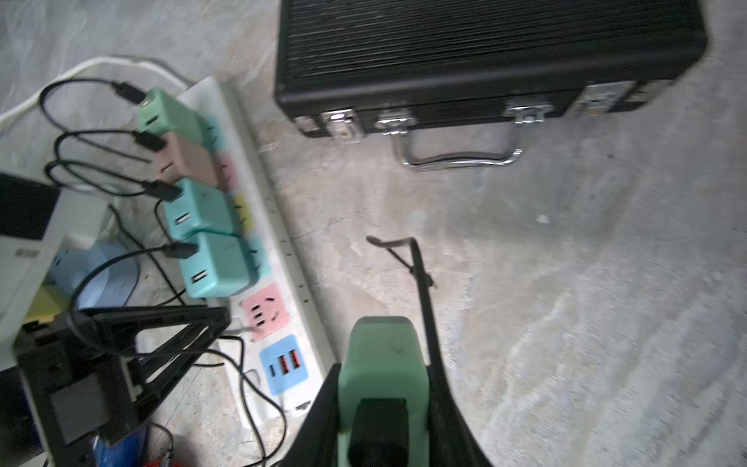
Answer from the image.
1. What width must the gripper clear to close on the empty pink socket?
Around 3.4 cm across.
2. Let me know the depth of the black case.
It's roughly 18.6 cm from the lens.
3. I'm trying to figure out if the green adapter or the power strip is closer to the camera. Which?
Looks like the green adapter.
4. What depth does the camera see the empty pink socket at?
Roughly 21.5 cm.
